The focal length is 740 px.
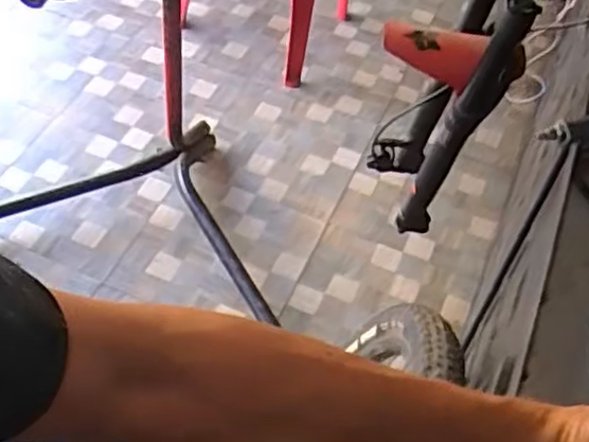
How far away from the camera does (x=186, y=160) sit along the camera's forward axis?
1.76 meters

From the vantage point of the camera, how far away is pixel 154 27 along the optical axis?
218.1 centimetres

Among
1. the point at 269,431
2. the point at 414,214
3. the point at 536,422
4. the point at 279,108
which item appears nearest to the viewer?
the point at 269,431

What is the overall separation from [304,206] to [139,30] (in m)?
0.76

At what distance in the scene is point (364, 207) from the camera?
5.976 ft

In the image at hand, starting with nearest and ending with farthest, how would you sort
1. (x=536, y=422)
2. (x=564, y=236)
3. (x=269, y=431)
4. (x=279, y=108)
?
(x=269, y=431) → (x=536, y=422) → (x=564, y=236) → (x=279, y=108)

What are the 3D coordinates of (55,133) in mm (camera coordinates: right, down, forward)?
(-614, -227, 1898)

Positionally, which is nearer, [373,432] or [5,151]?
[373,432]

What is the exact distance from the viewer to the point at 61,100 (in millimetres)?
2021

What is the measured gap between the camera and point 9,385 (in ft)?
0.91

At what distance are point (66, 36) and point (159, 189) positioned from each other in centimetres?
64.7

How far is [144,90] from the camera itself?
2031 millimetres

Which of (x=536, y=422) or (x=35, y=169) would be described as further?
(x=35, y=169)

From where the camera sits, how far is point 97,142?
1866 millimetres

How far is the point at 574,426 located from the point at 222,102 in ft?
5.63

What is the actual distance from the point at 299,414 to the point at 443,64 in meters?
0.78

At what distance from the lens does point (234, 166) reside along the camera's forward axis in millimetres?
1888

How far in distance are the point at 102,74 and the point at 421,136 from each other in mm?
1113

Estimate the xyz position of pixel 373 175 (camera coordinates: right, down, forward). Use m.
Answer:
(0.206, -0.120, 1.949)

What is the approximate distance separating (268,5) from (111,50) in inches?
18.89

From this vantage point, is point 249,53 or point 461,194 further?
point 249,53

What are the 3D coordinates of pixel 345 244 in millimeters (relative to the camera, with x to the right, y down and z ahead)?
(122, 55, 1784)

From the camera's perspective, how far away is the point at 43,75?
199.9 cm
